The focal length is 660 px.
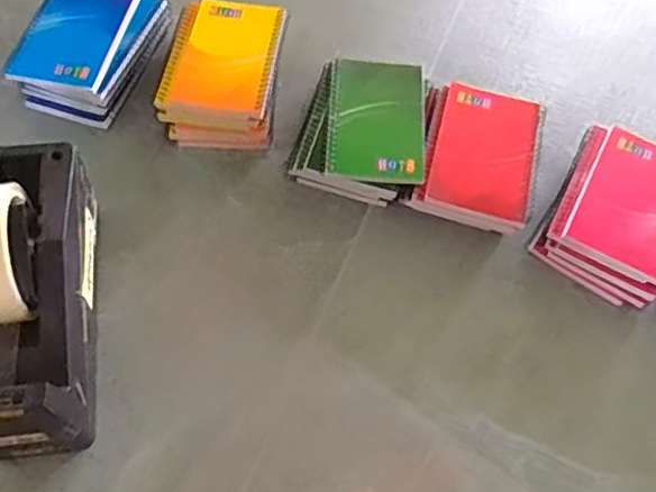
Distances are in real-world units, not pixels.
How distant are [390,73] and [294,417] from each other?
1.059 ft

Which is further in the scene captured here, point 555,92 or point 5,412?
point 555,92

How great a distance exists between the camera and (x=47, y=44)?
1.893 feet

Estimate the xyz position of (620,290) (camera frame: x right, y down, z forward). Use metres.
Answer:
(0.227, 0.035, 0.544)

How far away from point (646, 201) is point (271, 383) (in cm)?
33.9

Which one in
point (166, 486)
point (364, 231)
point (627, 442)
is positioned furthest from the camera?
point (364, 231)

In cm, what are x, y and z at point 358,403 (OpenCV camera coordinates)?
(2.1, 11.6, 49.0)

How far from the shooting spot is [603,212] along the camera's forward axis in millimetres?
559

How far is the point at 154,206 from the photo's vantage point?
557mm

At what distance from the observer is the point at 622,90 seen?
67.8cm

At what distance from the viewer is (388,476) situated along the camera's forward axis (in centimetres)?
46.9

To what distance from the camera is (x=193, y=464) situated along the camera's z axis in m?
0.453

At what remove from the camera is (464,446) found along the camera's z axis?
0.483m

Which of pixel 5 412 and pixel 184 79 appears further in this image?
pixel 184 79

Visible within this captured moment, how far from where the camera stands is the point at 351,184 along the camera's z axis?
1.824ft

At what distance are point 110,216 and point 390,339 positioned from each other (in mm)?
251

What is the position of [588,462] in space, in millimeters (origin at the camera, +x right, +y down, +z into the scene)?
(180, 152, 484)

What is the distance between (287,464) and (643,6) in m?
0.620

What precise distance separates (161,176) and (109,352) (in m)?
0.168

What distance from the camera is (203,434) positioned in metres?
0.465

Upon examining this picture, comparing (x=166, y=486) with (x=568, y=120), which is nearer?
(x=166, y=486)

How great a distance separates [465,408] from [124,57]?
419mm

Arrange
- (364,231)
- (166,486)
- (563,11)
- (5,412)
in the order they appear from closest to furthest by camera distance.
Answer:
(5,412) < (166,486) < (364,231) < (563,11)
